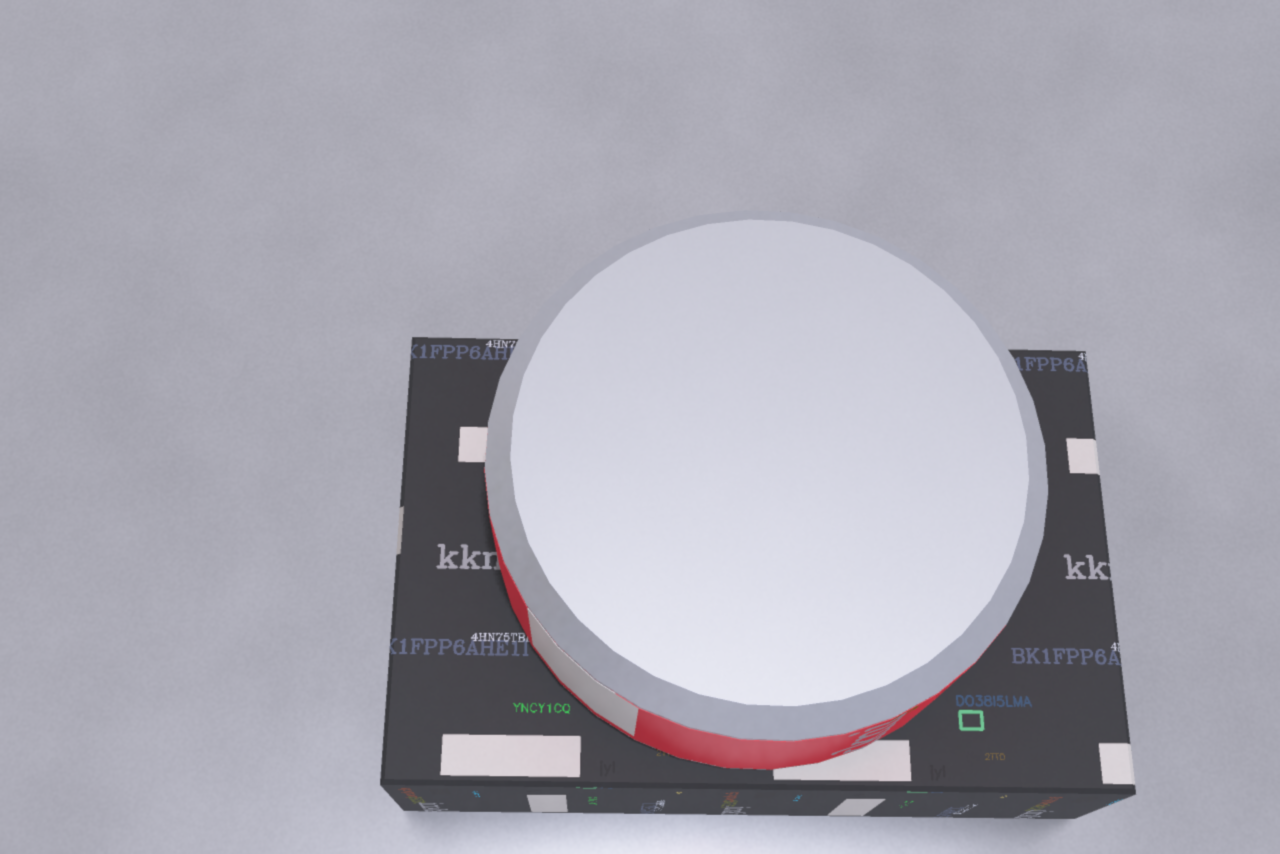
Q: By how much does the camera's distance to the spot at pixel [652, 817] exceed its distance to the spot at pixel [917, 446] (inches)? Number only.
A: 1.8
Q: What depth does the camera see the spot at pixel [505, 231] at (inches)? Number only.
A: 12.2
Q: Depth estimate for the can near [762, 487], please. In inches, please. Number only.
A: 8.5
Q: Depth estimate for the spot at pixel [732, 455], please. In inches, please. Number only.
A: 8.6
